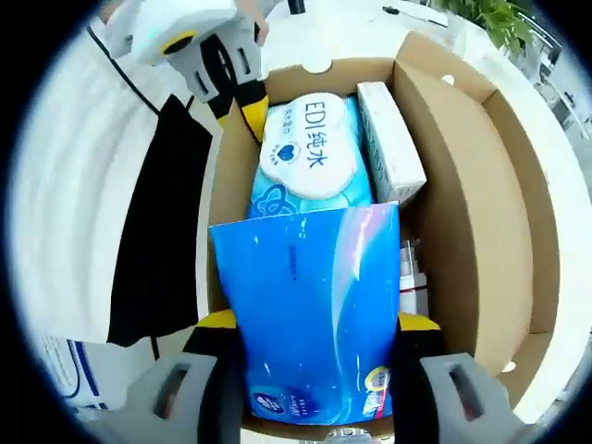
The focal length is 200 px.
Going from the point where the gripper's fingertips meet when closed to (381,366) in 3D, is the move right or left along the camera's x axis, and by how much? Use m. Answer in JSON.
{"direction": "right", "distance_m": 0.023}

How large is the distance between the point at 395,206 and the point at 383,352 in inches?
2.62

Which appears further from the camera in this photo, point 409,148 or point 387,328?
point 409,148

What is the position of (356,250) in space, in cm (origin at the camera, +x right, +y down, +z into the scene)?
(1.8, 0.9, 7.3)

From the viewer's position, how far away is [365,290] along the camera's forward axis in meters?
0.073

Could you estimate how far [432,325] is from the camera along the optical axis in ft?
0.242

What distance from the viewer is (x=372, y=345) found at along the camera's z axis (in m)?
0.072

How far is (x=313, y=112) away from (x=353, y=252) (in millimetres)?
134

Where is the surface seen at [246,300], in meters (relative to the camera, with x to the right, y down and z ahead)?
(-0.028, 0.033, 0.079)

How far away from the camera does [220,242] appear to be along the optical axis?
8.6 cm

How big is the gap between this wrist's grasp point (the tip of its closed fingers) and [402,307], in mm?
62

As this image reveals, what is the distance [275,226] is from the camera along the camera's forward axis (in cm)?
7.8

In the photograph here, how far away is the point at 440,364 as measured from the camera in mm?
46

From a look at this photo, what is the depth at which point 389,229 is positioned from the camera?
73 millimetres

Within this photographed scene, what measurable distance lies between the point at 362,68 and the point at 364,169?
0.351 feet

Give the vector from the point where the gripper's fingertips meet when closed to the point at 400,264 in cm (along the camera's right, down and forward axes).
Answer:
(6.3, -2.4, 1.9)

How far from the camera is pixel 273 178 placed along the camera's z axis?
0.460 feet

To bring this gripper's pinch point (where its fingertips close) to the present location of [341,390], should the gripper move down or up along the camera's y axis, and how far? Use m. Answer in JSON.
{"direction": "down", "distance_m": 0.023}

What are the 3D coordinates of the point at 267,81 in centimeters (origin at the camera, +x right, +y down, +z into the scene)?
(-4.0, -13.9, 14.6)

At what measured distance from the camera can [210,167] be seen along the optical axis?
23.7cm

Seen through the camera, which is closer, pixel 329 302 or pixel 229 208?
pixel 329 302

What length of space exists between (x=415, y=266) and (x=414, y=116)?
123mm

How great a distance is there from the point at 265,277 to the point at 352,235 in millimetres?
39

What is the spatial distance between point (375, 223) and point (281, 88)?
0.166m

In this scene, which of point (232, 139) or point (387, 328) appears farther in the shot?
point (232, 139)
